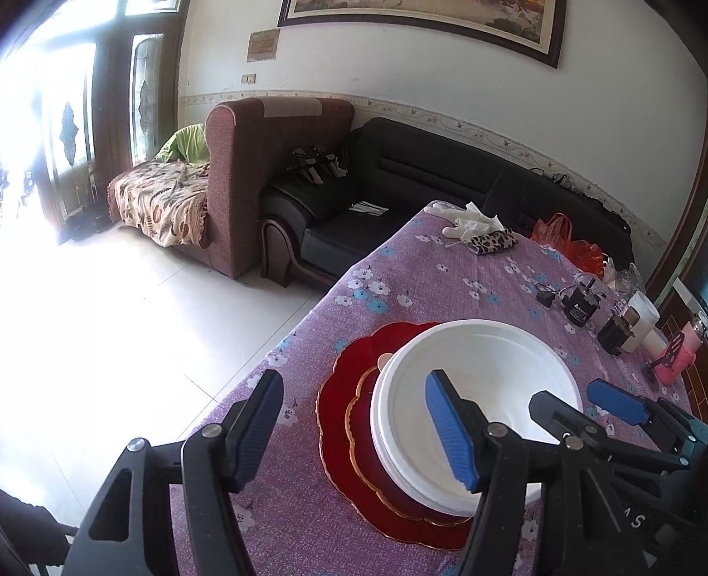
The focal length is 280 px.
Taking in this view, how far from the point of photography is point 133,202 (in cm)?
143.5

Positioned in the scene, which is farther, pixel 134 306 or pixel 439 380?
pixel 134 306

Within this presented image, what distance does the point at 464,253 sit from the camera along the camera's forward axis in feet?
1.625

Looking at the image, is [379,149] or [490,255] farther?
[379,149]

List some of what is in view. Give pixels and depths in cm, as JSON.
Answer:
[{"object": "red plates", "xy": [342, 404], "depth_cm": 19.7}]

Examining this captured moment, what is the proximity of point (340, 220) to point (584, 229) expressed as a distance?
1.324 metres

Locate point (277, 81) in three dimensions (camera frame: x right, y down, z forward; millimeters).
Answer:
(-596, -1621, 1677)

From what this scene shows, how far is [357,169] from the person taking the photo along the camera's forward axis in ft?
4.889

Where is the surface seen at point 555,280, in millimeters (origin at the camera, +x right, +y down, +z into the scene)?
(444, -23, 496)

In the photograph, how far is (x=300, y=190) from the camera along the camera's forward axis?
1200 millimetres

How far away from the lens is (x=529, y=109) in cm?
113.5

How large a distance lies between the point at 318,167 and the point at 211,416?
4.279ft

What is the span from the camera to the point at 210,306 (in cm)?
127.7

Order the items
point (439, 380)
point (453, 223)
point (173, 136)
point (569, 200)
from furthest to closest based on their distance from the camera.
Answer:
point (173, 136), point (569, 200), point (453, 223), point (439, 380)

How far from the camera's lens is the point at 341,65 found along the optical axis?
1.451 meters

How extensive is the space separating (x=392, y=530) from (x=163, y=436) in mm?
1041

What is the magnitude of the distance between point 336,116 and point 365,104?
288 millimetres

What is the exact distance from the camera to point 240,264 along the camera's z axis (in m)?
1.396
